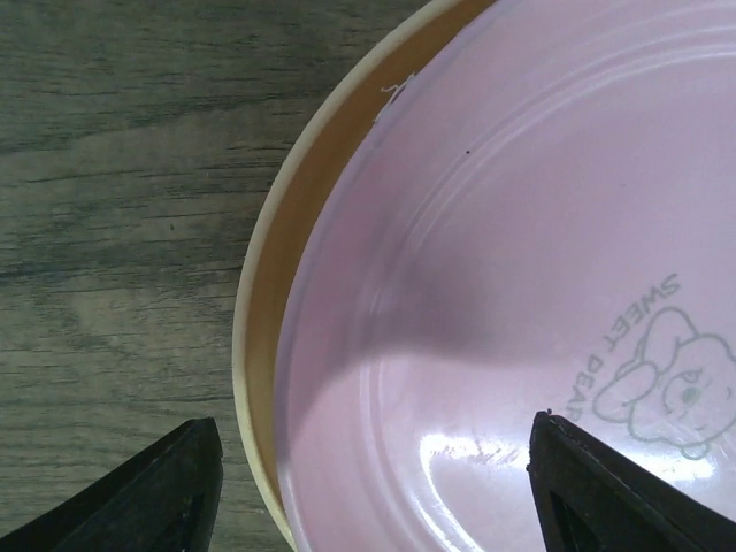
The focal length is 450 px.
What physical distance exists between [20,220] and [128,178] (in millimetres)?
33

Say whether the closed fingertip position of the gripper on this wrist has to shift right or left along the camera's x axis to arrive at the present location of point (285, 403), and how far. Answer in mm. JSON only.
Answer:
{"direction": "left", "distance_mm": 19}

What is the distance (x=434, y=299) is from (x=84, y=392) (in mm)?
110

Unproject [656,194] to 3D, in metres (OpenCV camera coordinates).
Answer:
(0.071, -0.021, 0.111)

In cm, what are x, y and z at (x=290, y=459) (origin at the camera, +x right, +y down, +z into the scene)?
(-1.8, 4.0, 9.9)

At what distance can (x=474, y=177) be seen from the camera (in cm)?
10.4

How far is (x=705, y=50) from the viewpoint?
3.89 inches

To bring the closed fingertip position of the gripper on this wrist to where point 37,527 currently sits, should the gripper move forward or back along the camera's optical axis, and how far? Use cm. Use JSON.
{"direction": "back", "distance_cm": 4.0}

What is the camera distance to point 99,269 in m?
0.128

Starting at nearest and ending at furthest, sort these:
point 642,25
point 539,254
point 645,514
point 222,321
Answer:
1. point 645,514
2. point 642,25
3. point 539,254
4. point 222,321

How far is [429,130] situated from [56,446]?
0.147 metres

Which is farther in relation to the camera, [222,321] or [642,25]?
[222,321]

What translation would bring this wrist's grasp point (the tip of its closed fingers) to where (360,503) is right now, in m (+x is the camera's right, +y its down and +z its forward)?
(-0.004, 0.021, 0.017)

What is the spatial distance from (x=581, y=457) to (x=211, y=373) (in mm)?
105

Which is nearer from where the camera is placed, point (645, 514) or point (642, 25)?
point (645, 514)

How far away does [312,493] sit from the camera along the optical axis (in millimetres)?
103

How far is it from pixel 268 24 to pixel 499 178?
0.072m

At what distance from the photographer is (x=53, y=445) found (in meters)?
0.140

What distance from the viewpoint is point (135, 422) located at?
0.139 meters

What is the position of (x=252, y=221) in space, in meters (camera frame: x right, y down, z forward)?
(-0.034, -0.017, 0.127)

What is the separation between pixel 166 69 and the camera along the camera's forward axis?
0.117m

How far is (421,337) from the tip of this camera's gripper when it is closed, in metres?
0.030

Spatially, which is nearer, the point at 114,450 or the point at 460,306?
the point at 460,306

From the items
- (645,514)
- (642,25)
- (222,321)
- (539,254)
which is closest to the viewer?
(645,514)

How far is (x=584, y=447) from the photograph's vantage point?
0.074m

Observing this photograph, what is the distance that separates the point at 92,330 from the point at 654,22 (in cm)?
16.2

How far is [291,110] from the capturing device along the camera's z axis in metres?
0.121
